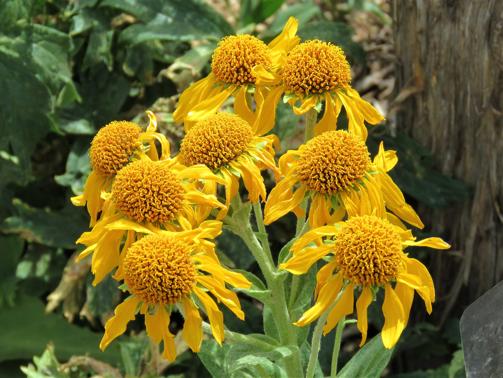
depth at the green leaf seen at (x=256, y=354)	10.0 inches
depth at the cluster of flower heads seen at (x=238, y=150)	9.9 inches
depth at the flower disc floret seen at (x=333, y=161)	9.5 inches
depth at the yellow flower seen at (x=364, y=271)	9.1 inches
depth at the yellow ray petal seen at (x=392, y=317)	9.3 inches
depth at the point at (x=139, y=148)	10.4 inches
